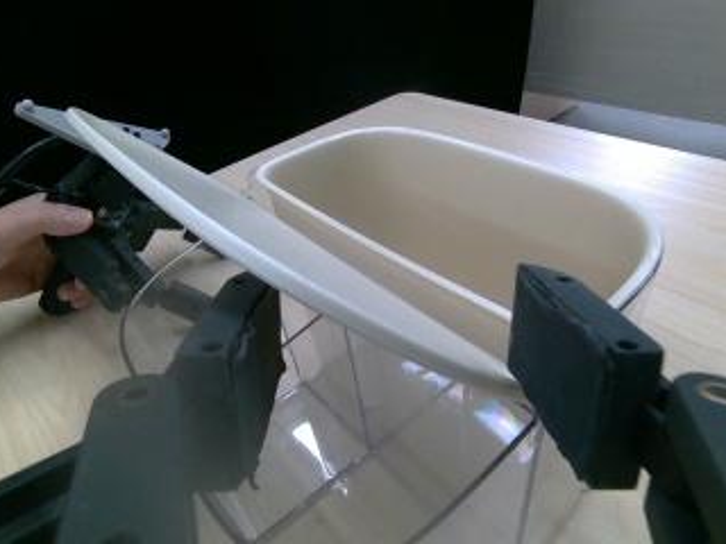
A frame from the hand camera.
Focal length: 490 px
depth from camera for the spot at pixel (x=547, y=85)
(A) 184 centimetres
(B) 386 centimetres
(A)
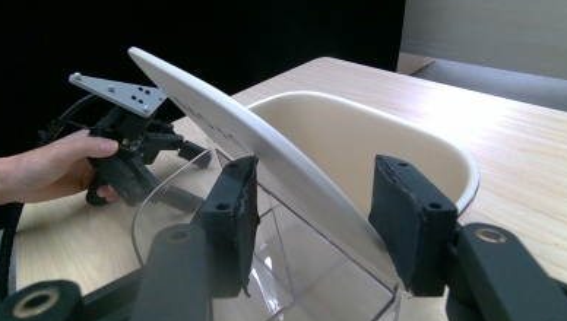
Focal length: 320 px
depth from camera for the spot at pixel (x=503, y=19)
(A) 142 centimetres
(B) 68 centimetres
(A)
